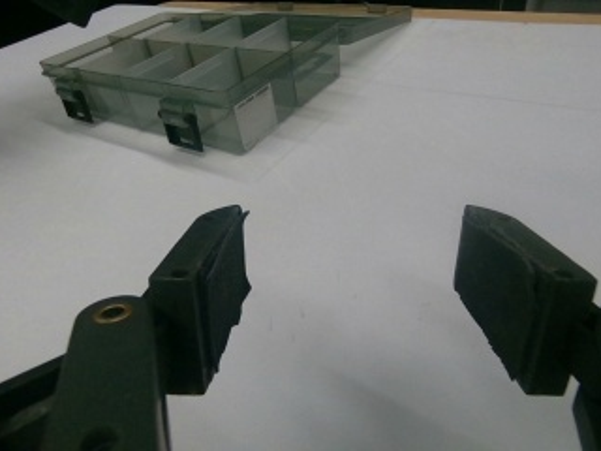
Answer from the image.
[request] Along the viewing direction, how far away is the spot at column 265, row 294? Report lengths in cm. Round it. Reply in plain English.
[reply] The range from the camera to the spot at column 265, row 294 is 17 cm.
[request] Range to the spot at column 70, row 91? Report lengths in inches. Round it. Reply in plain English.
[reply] The spot at column 70, row 91 sits 12 in from the camera.
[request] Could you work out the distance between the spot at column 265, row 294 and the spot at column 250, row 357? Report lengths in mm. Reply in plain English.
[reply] The actual distance between the spot at column 265, row 294 and the spot at column 250, row 357 is close to 29 mm.
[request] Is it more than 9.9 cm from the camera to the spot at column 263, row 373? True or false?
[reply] true
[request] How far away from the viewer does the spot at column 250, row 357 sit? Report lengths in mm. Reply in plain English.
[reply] In camera coordinates, the spot at column 250, row 357 has a depth of 147 mm.
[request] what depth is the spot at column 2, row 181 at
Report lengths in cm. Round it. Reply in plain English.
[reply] Looking through the camera, the spot at column 2, row 181 is about 27 cm away.
